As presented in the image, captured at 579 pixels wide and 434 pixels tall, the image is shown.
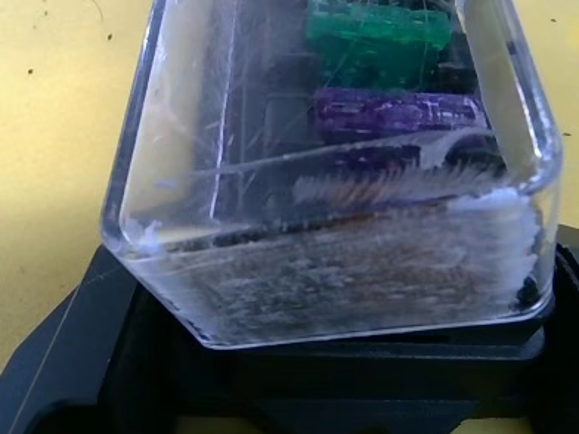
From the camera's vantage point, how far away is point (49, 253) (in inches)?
3.88

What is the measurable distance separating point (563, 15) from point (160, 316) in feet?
0.407

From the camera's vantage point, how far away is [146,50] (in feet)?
0.229

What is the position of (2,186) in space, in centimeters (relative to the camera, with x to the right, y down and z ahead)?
(-5.4, -0.6, 10.7)

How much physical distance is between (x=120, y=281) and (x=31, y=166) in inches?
2.12

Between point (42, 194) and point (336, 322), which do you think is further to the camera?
point (42, 194)

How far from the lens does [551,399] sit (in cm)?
7.3

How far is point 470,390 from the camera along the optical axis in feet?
0.232

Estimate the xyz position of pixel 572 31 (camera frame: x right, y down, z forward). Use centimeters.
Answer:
(6.7, -4.4, 13.6)

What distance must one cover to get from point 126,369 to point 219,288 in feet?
0.050

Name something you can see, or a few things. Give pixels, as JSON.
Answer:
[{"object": "cover", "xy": [328, 80]}]

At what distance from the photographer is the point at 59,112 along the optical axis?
0.118 metres

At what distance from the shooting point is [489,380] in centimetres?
7.0

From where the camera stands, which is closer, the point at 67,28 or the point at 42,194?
the point at 42,194

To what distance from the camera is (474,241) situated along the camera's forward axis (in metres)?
0.052

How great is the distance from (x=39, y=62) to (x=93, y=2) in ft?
0.082

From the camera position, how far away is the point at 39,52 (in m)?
0.130
